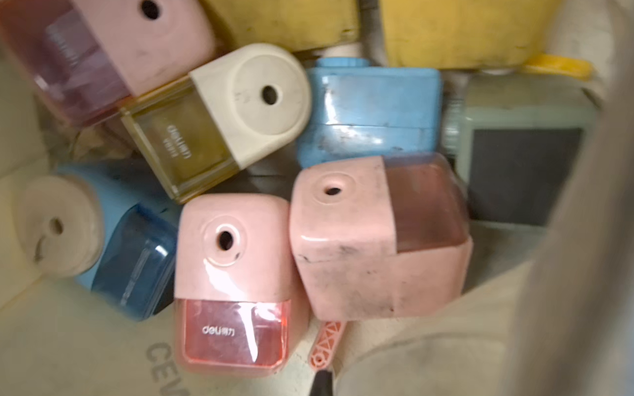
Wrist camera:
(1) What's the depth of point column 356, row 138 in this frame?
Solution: The camera sees point column 356, row 138 at a depth of 14.4 cm.
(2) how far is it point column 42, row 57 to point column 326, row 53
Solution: Going straight from point column 42, row 57 to point column 326, row 53 covers 11.1 cm.
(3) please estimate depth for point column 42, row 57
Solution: The camera is separated from point column 42, row 57 by 13.1 cm.
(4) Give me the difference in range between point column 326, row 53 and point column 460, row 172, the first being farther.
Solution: Relative to point column 460, row 172, point column 326, row 53 is further back by 2.2 cm.
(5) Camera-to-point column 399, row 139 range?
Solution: The estimated depth of point column 399, row 139 from the camera is 13.8 cm.
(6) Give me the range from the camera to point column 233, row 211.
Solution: The estimated depth of point column 233, row 211 from the camera is 13.3 cm.
